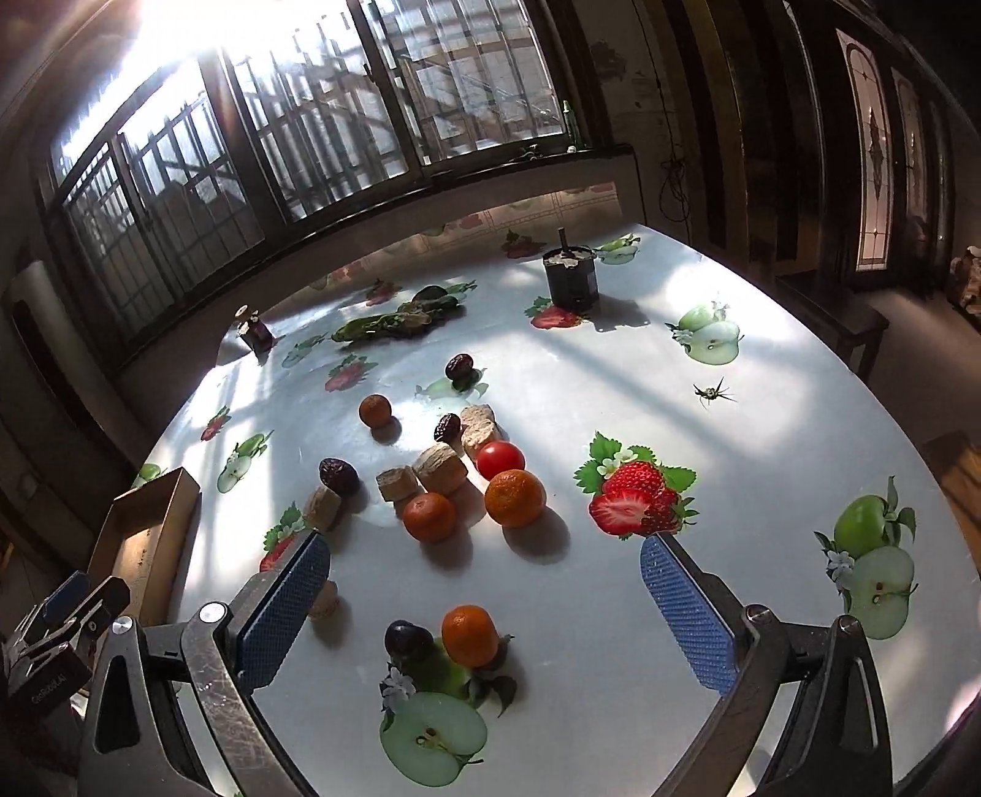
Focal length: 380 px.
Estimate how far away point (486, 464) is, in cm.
24.8
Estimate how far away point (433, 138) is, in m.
1.07
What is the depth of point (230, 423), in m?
0.47
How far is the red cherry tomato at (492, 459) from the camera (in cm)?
24.8
